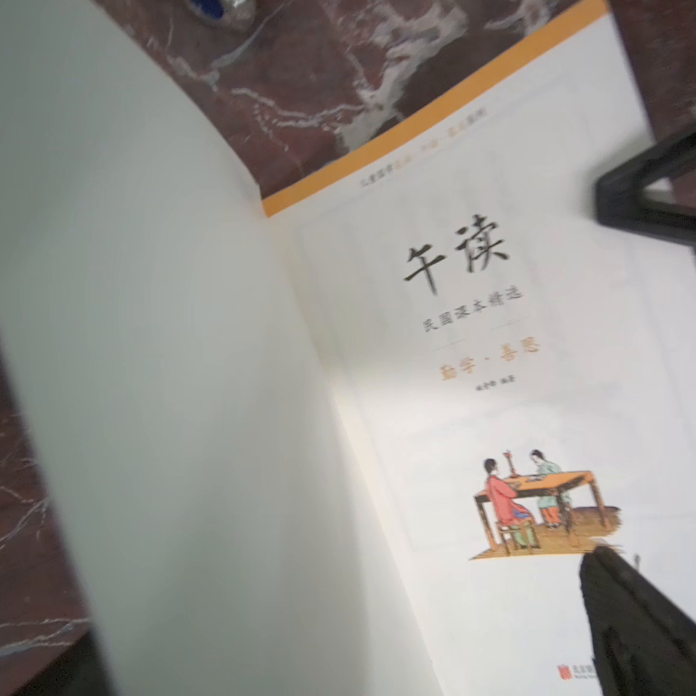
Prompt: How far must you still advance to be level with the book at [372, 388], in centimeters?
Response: 9.6cm

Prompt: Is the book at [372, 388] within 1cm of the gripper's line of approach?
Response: nope

